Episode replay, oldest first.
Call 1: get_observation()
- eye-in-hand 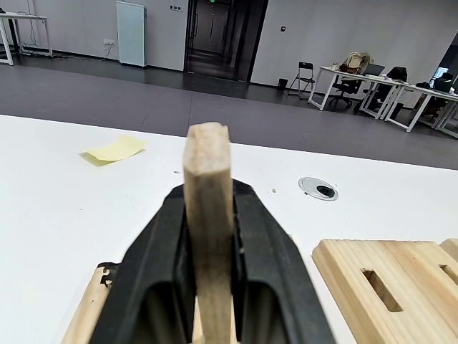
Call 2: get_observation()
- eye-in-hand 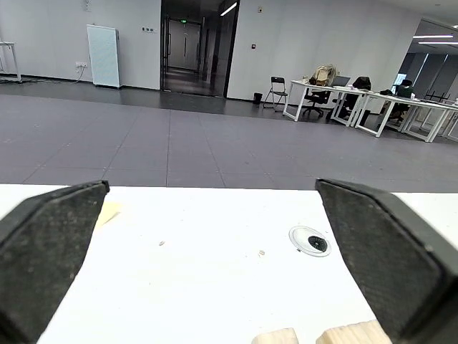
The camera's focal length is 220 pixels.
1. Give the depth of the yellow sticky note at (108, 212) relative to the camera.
12.6 inches
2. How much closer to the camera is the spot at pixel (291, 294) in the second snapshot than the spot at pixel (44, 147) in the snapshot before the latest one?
3.0 inches
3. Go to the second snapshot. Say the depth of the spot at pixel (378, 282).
2.5 inches
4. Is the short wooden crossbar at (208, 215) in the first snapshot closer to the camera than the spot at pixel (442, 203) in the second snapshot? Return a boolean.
True
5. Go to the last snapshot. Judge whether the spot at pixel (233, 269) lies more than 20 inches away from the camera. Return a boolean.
False
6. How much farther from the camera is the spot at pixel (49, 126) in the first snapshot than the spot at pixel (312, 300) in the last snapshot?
5.0 inches
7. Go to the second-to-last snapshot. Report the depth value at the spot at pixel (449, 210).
14.0 inches
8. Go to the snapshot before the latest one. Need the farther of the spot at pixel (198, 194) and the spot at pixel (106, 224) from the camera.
The spot at pixel (106, 224)
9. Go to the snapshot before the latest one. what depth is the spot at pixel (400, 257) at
7.6 inches
